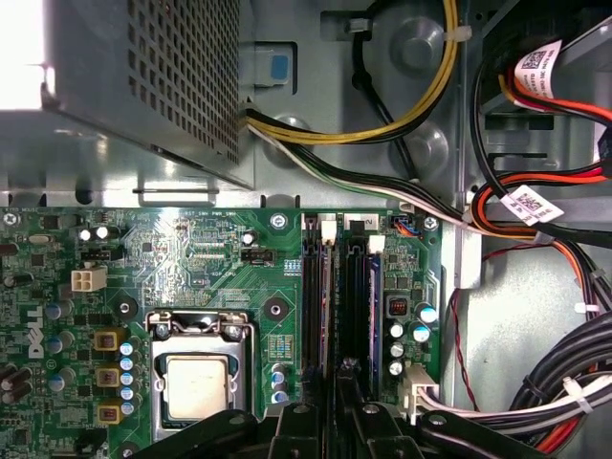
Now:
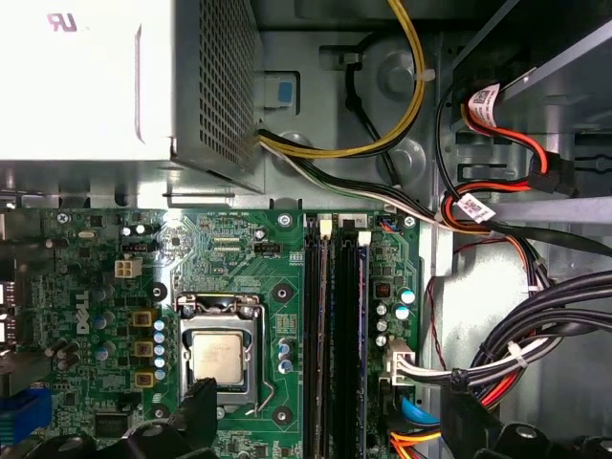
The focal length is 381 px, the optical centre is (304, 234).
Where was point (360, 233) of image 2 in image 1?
[372, 238]
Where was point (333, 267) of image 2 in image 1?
[337, 278]
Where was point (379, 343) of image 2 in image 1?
[393, 371]
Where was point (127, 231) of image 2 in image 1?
[86, 235]
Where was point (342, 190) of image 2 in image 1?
[349, 185]
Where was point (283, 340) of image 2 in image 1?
[277, 367]
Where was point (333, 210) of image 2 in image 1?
[337, 210]
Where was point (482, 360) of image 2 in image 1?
[527, 398]
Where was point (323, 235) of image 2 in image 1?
[326, 240]
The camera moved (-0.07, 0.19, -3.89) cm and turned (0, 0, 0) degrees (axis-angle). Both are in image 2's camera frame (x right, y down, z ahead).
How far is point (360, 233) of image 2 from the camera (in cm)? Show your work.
Same point in image 1: (372, 238)
Lens distortion: small
Without the rotation = (372, 238) rotated by (0, 0, 0) degrees = (372, 238)
Disparity in x = 372 - 360 = 12 px
Pixels from centre = 372 - 304 = 68 px
Depth = (focal length * move right - pixels from centre * move ahead) / disparity = (381 * (-0.07) - 68 * (-3.89)) / 12 = (-26.67 - (-264.52)) / 12 = 237.85 / 12 = 19.8 cm
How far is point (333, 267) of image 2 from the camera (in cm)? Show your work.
Same point in image 1: (337, 278)
Lens distortion: small
Without the rotation = (337, 278) rotated by (0, 0, 0) degrees = (337, 278)
Disparity in y = 278 - 267 = 11 px
Pixels from centre = 278 - 234 = 44 px
Depth = (focal length * move down - pixels from centre * move ahead) / disparity = (381 * 0.19 - 44 * (-3.89)) / 11 = (72.39 - (-171.16)) / 11 = 243.55 / 11 = 22.1 cm
